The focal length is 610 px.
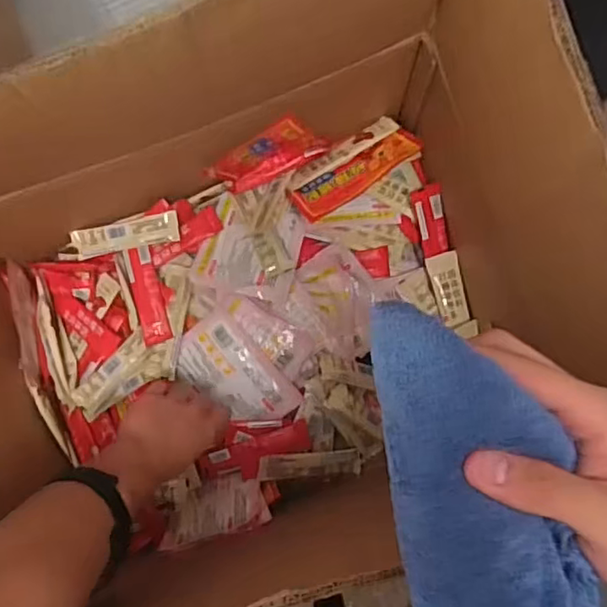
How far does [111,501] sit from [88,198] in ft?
1.250

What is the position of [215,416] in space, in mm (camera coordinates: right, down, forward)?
(-95, 121, 628)

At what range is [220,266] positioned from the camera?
709 millimetres

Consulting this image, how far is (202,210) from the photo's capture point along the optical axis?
2.386 feet

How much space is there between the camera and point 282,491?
66.3cm

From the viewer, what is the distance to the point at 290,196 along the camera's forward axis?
71.0cm

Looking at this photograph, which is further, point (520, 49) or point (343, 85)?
point (343, 85)

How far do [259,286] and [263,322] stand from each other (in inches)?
1.66

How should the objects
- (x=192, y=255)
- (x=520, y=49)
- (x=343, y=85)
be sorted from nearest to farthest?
(x=520, y=49), (x=343, y=85), (x=192, y=255)

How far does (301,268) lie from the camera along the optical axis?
2.291ft

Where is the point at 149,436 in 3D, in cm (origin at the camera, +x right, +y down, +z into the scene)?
(-14.6, 12.6, 54.5)

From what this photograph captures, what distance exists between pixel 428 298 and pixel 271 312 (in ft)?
0.589

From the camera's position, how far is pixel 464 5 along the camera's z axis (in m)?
0.502

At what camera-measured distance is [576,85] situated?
372mm

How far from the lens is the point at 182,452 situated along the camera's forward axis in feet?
1.845

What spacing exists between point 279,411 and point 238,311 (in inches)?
5.05

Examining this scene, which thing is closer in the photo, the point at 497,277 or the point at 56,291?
the point at 497,277

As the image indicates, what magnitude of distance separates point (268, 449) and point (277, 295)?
7.14 inches

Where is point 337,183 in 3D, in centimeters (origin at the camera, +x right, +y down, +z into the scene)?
(3.4, -12.9, 69.6)

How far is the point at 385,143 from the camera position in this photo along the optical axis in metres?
0.712

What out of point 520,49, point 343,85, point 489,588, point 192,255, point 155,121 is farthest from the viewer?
point 192,255

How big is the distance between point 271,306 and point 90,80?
0.347 meters
